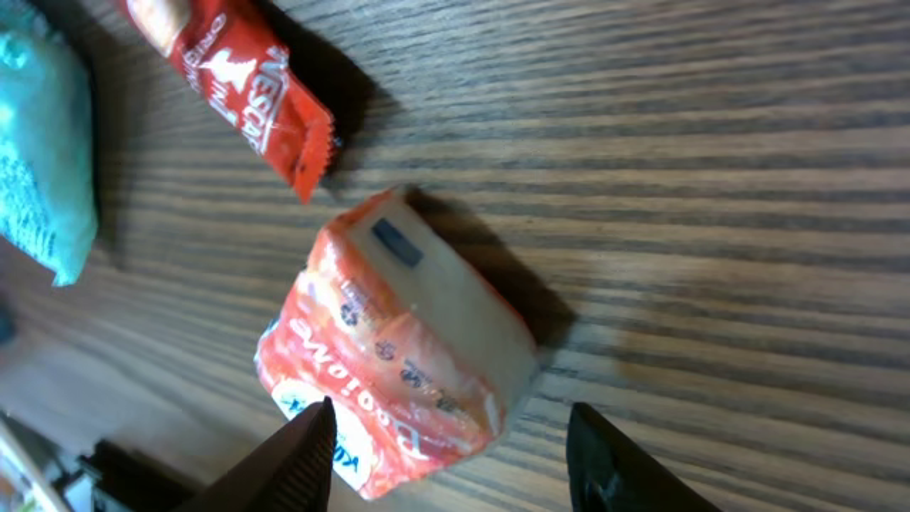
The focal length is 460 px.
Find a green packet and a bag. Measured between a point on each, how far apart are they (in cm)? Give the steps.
Green packet: at (49, 222), depth: about 16.5 cm
Bag: at (395, 339), depth: about 8.7 cm
Offset across the image: about 13.7 cm
Depth offset = 16.5 - 8.7 = 7.8 cm
Total distance = sqrt(offset across the image^2 + depth offset^2) = sqrt(13.7^2 + 7.8^2) = 15.8 cm
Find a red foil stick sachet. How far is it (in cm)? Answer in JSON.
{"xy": [209, 34], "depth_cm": 10.1}
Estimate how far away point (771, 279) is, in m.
0.080
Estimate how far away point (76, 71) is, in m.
0.145
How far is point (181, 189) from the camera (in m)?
0.155
